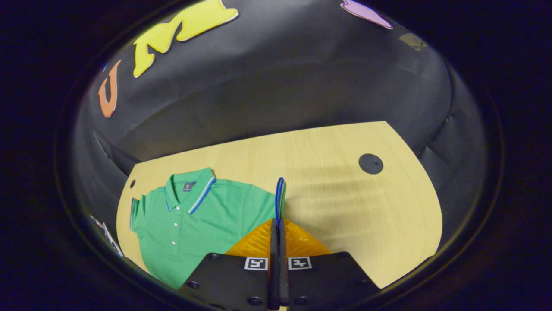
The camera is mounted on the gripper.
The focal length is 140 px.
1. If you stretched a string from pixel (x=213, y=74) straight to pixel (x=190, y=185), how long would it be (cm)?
roughly 29 cm
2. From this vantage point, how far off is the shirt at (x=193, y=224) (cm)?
roughly 21 cm
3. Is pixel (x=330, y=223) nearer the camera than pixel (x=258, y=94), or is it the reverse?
pixel (x=330, y=223)
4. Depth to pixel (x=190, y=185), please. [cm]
roughly 28 cm
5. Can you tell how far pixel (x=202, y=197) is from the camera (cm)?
roughly 25 cm
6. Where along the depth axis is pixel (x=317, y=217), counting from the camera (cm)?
roughly 19 cm
